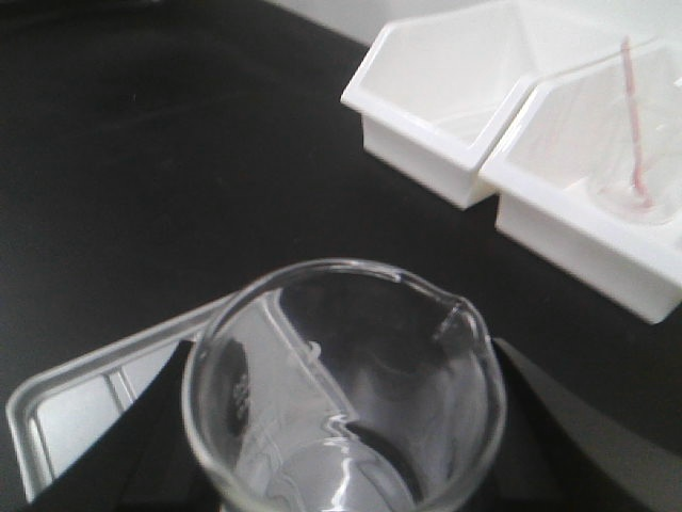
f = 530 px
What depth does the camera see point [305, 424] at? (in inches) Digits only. 4.7
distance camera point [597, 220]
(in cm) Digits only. 33.0
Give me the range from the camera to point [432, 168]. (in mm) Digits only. 441
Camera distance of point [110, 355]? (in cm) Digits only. 29.6
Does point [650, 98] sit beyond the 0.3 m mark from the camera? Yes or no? Yes
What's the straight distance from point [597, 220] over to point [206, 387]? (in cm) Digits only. 30.1
